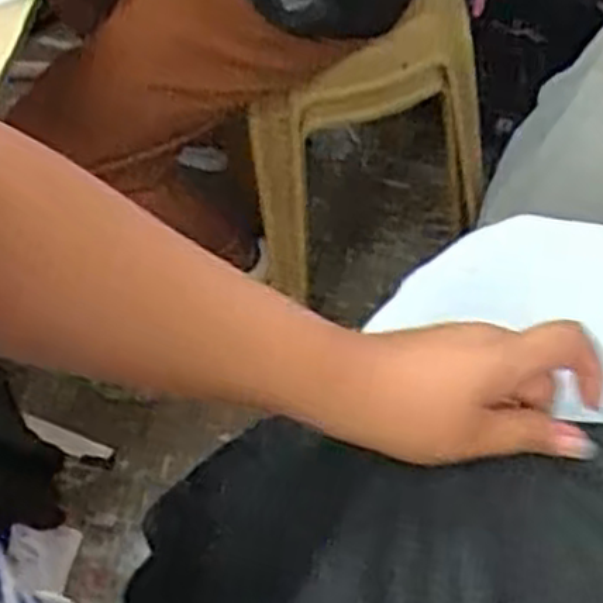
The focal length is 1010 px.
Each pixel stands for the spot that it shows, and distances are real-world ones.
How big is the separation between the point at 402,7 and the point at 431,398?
0.702 m

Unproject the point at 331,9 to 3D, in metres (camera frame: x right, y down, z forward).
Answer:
(0.032, -0.306, 1.052)

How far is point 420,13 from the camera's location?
1.081 metres

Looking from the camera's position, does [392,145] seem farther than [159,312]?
Yes

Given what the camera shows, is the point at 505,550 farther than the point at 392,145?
No

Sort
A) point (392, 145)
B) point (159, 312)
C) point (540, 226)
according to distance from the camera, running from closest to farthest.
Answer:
point (159, 312) → point (540, 226) → point (392, 145)

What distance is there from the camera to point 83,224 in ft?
1.397

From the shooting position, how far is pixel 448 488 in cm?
46.5

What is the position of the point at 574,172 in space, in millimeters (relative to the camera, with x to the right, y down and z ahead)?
(329, -155, 1199)

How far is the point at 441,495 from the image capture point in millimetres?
463

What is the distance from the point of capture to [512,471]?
0.467 metres

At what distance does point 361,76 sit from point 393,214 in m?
0.455

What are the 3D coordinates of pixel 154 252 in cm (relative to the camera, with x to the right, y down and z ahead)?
(-6.3, -2.1, 43.6)

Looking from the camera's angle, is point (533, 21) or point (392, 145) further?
point (392, 145)

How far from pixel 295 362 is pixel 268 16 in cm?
67.7

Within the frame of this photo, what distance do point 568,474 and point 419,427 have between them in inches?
2.97

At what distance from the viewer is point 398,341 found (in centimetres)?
46.4

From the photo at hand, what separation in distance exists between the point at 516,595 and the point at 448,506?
4.9 cm

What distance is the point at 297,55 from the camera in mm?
1083

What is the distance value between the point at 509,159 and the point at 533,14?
0.225 meters

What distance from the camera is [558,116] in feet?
4.050

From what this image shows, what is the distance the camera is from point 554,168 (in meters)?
1.228

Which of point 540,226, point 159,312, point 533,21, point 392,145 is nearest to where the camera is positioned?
point 159,312
